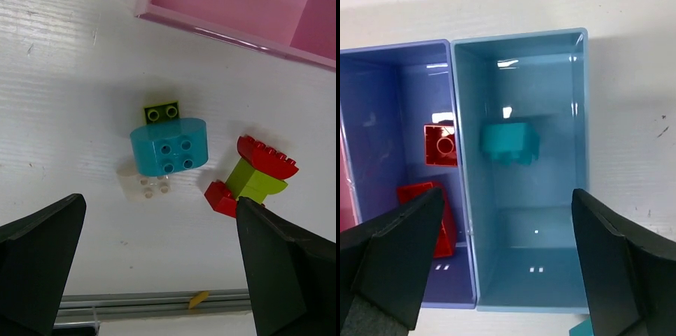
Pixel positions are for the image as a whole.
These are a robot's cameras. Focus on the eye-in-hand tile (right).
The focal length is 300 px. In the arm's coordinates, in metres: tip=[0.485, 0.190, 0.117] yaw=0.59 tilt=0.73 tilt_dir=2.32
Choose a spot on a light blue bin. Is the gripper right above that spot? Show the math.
Light blue bin: pixel (507, 256)
Going straight down, the gripper lands at: (524, 167)
Gap right in the picture ≈ -0.014 m
Gap up in the picture ≈ -0.077 m
Picture right, in the arm's axes = (cos(yaw), sin(yaw)) = (cos(0.59), sin(0.59)) = (0.831, 0.556)
Picture up, in the arm's axes = (-sin(yaw), cos(yaw)) = (-0.556, 0.831)
Move = gap right × picture right + gap up × picture up = -0.014 × (0.831, 0.556) + (-0.077) × (-0.556, 0.831) = (0.031, -0.072) m
Goal = tip + move = (0.485, 0.190) + (0.031, -0.072) = (0.516, 0.118) m
Length of the move = √(0.031² + (-0.072)²) = 0.078 m
Lined up (within 0.02 m)? 0.078 ≥ 0.02, so no
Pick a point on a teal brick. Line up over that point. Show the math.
Teal brick: pixel (509, 142)
Going straight down, the gripper lands at: (524, 167)
Gap right in the picture ≈ -0.008 m
Gap up in the picture ≈ 0.021 m
Picture right, in the arm's axes = (cos(yaw), sin(yaw)) = (cos(0.59), sin(0.59)) = (0.831, 0.556)
Picture up, in the arm's axes = (-sin(yaw), cos(yaw)) = (-0.556, 0.831)
Move = gap right × picture right + gap up × picture up = -0.008 × (0.831, 0.556) + 0.021 × (-0.556, 0.831) = (-0.018, 0.013) m
Goal = tip + move = (0.485, 0.190) + (-0.018, 0.013) = (0.467, 0.203) m
Length of the move = √((-0.018)² + 0.013²) = 0.022 m
Already lined up (within 0.02 m)? 0.022 ≥ 0.02, so no
